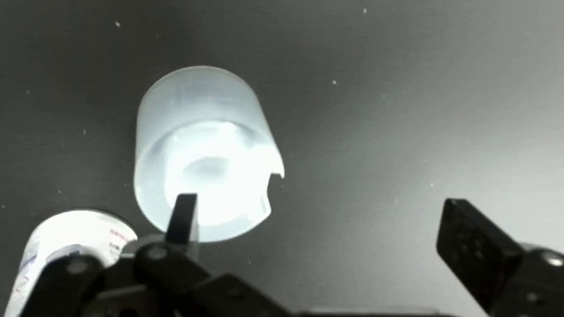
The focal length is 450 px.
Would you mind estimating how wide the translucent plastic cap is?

Something like 2.2 inches.

